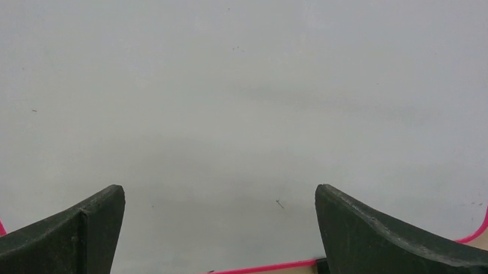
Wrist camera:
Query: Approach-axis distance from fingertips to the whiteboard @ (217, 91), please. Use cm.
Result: That'd be 9.6 cm.
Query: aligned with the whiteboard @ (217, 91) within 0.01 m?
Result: Nope
